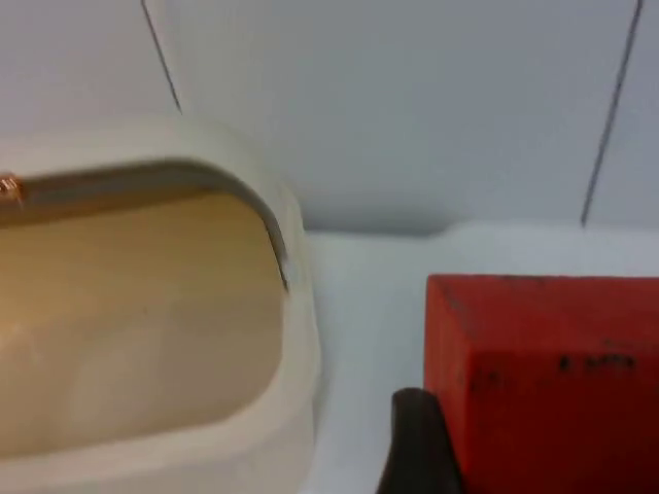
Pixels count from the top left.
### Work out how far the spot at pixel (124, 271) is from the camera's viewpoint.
607 mm.

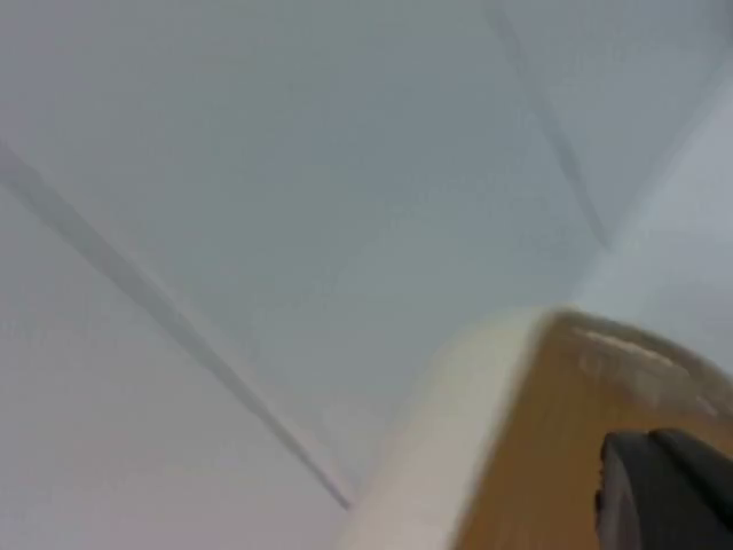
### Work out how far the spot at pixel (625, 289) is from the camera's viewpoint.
704 mm.

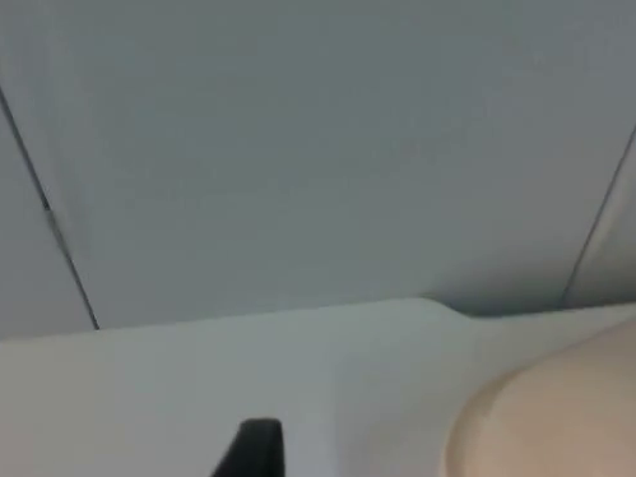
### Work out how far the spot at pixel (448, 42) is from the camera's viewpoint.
450 mm.

